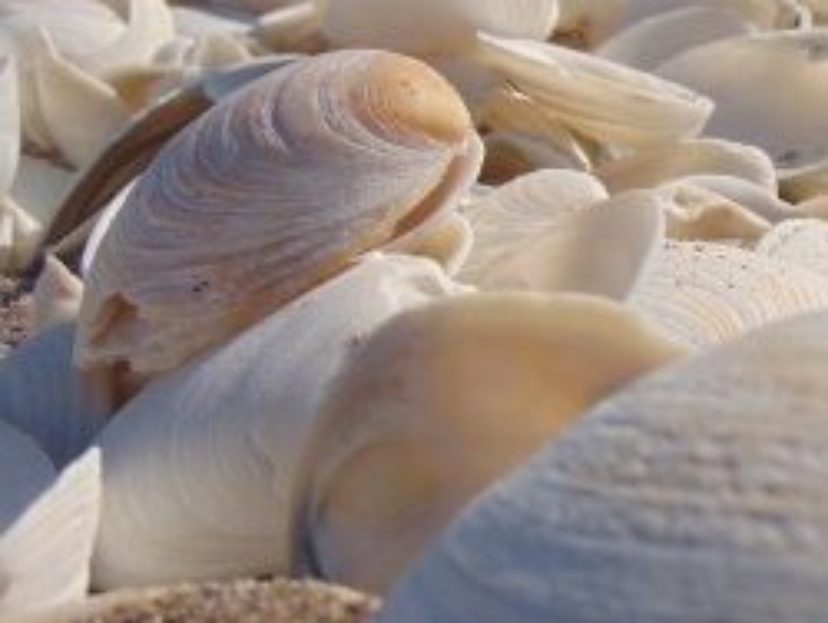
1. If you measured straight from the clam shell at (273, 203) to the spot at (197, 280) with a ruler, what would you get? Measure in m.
About 0.014 meters
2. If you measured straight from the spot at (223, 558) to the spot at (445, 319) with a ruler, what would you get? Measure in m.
About 0.045 meters
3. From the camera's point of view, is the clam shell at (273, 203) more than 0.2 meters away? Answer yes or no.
Yes
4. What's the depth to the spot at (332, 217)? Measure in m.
About 0.409 meters
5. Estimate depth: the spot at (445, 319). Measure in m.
About 0.383 meters
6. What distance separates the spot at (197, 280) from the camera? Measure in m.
About 0.408 meters
